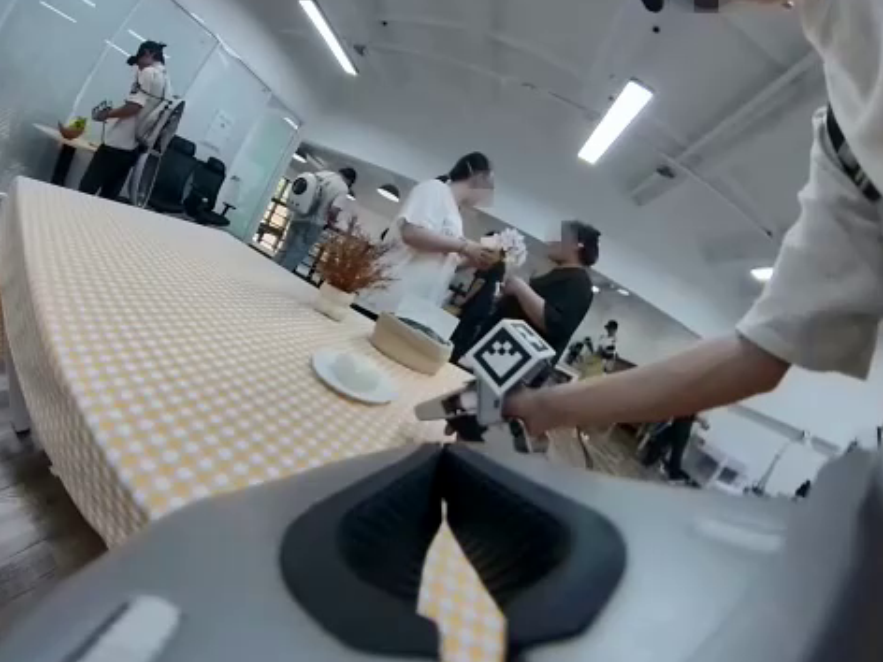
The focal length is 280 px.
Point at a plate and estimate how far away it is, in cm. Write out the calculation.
Position in the image: (354, 374)
Endpoints: (315, 353), (392, 400)
Apparent size = sqrt((392 - 315)**2 + (400 - 353)**2) = 90 px
Physical size ~ 15.5 cm
Depth = focal length * physical size / apparent size = 280 * 15.5 / 90 = 48.2 cm
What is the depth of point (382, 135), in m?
3.892
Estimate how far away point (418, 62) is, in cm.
322.2
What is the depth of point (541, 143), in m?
3.623
